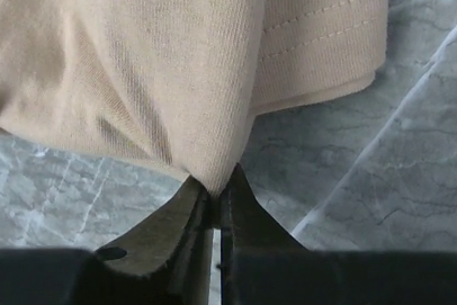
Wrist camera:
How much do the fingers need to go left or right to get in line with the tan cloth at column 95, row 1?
left 3.6 cm
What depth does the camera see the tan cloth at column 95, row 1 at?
12.9 cm
